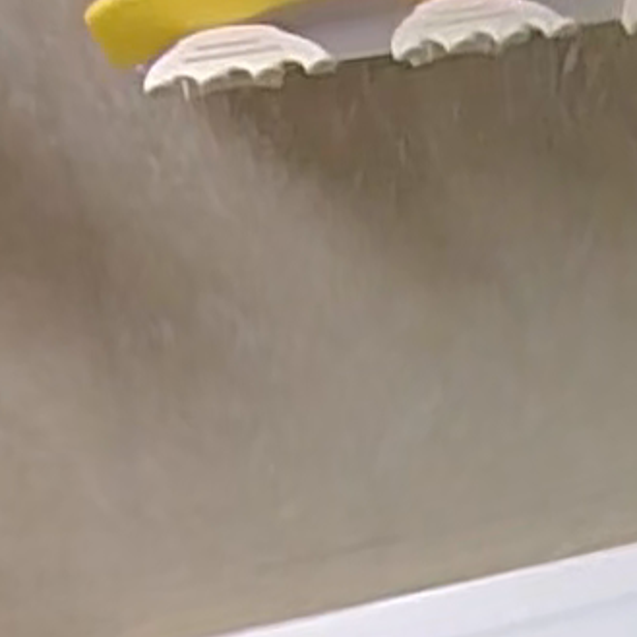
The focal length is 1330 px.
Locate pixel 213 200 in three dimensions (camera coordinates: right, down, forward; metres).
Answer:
(-0.043, -0.049, 0.560)

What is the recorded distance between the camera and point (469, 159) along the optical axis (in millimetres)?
579

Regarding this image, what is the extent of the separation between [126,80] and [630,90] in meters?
0.210

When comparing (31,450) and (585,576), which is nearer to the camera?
(31,450)

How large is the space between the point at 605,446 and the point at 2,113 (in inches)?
15.08

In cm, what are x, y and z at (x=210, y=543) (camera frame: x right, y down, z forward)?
(-5.6, 11.7, 69.5)

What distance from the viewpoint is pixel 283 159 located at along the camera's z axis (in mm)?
551

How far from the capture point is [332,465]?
69.6cm

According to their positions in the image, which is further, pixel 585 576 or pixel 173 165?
pixel 585 576

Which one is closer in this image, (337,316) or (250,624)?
(337,316)

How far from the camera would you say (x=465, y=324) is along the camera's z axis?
64.9 centimetres

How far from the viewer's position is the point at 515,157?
1.911ft

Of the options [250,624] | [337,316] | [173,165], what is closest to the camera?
[173,165]

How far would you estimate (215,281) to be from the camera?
584mm

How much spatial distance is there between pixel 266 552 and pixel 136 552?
0.069 m

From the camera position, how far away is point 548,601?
0.754 m

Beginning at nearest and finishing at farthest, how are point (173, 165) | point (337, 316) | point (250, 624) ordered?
point (173, 165) → point (337, 316) → point (250, 624)

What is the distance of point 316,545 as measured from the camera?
724mm

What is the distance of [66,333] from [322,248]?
4.56 inches

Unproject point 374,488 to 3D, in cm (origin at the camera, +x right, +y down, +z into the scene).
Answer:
(3.0, 9.2, 71.5)

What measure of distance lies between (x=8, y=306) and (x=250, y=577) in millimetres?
233

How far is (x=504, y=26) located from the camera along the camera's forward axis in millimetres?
442

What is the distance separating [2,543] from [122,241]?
196 mm
